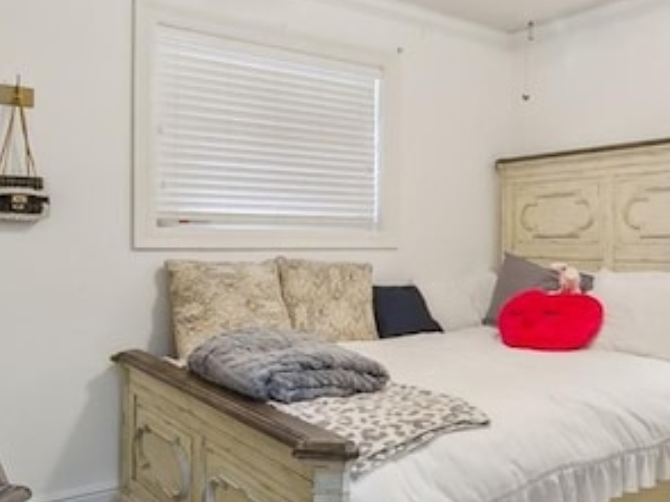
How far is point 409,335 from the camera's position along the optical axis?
338 centimetres

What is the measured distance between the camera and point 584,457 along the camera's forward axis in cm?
191

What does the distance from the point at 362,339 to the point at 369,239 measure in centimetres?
68

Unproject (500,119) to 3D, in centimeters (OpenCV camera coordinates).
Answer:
(109, -86, 426)

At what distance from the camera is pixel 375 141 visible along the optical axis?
377 centimetres

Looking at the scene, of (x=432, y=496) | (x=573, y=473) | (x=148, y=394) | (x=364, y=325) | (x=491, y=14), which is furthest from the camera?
(x=491, y=14)

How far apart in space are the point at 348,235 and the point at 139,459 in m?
1.53

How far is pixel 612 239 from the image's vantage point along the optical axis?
11.3 feet

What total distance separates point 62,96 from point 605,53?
282cm

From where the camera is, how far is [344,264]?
11.3 ft

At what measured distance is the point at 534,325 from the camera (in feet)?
9.60

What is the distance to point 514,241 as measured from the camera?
161 inches

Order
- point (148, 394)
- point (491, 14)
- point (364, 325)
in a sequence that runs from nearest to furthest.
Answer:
1. point (148, 394)
2. point (364, 325)
3. point (491, 14)

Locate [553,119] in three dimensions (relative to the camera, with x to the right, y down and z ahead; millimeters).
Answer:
(1377, -828, 4046)

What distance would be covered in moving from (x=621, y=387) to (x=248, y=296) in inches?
63.8

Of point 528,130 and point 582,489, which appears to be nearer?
point 582,489

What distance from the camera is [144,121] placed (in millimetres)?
3118

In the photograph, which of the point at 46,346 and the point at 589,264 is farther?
the point at 589,264

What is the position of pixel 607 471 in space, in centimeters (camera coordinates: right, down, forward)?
(86, 69, 199)

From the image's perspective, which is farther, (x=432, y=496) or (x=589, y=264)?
(x=589, y=264)

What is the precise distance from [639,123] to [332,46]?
1736 mm

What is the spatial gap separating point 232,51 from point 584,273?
2.09 m

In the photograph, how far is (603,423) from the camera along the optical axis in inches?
78.8
